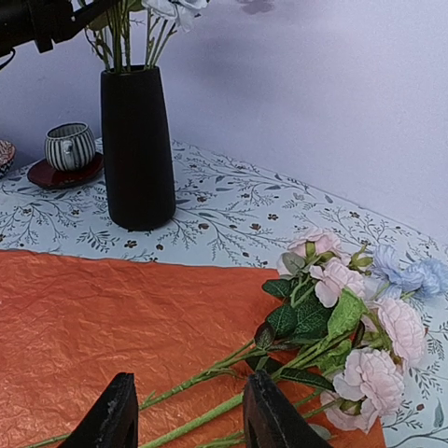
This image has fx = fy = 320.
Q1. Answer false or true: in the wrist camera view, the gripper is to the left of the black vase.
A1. false

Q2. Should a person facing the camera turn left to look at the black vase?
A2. no

